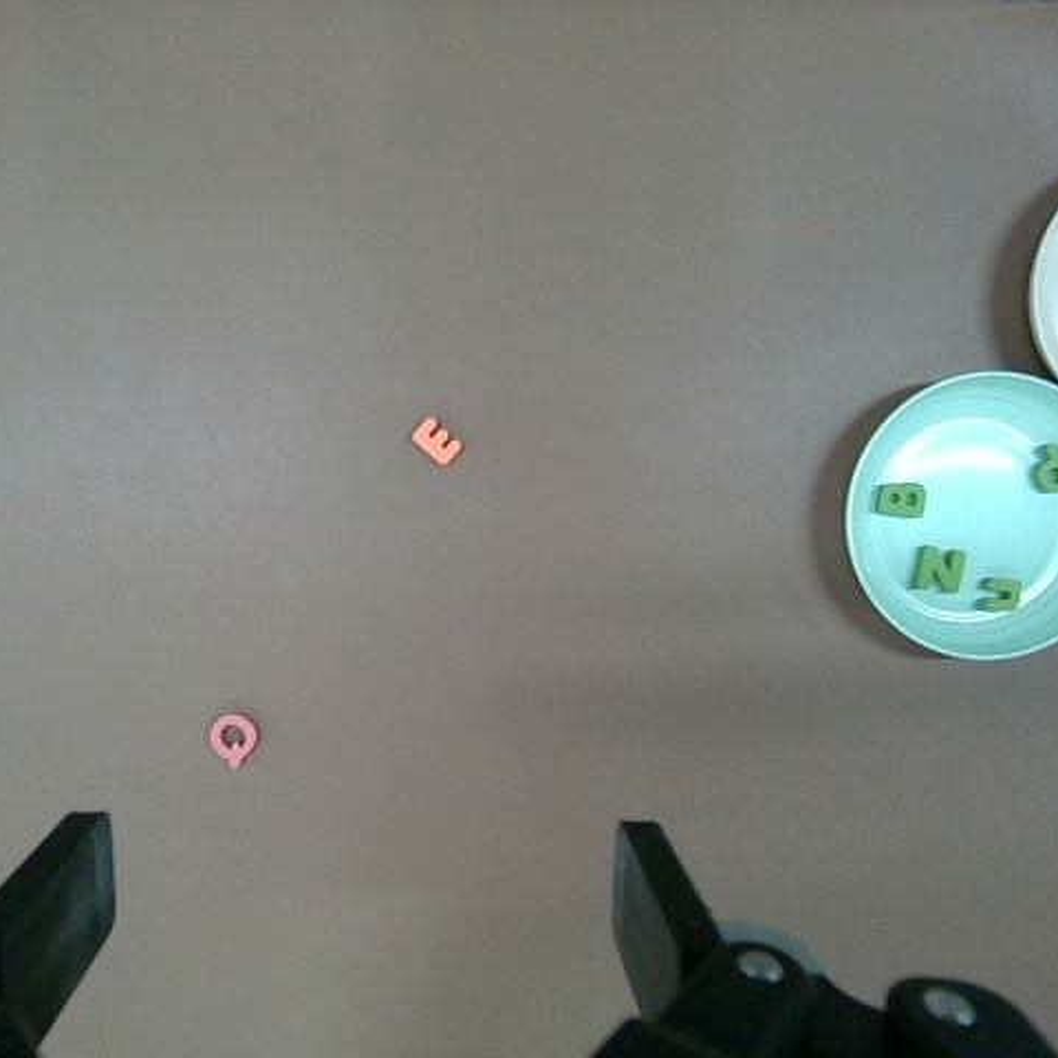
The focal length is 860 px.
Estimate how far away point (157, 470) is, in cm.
61.2
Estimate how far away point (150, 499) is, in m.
0.612
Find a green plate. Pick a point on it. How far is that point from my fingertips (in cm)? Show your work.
Where the fingertips would meet: pixel (365, 861), depth ≈ 16.4 cm
Green plate: pixel (981, 494), depth ≈ 60.2 cm
Forward = object depth − fingertip depth = 60.2 − 16.4 = 43.8 cm
Right of the fingertips ≈ 41.1 cm
Down from the fingertips ≈ -9.3 cm
Distance = √(forward² + right² + down²) = √(43.8² + 41.1² + (-9.3)²) = 60.8 cm
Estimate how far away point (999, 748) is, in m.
0.614
